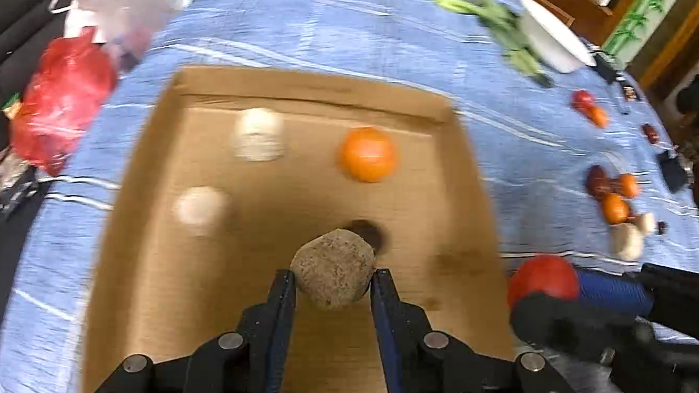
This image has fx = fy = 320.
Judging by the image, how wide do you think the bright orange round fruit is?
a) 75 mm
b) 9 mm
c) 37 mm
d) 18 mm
c
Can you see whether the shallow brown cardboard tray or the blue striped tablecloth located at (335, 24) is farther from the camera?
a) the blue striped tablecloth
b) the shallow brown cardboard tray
a
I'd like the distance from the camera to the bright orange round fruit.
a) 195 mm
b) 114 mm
a
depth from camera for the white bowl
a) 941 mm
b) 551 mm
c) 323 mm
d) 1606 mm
c
